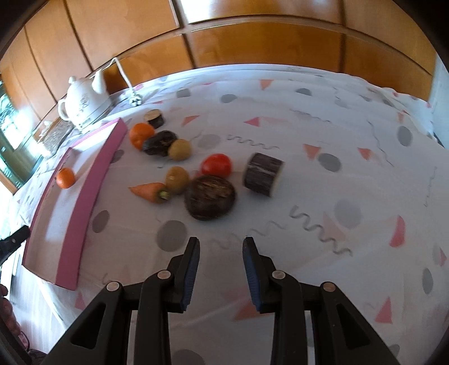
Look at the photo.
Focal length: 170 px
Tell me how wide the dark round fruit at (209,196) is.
0.044 m
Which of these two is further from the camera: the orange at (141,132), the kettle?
the kettle
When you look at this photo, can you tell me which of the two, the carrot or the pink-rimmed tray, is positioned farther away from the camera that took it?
the pink-rimmed tray
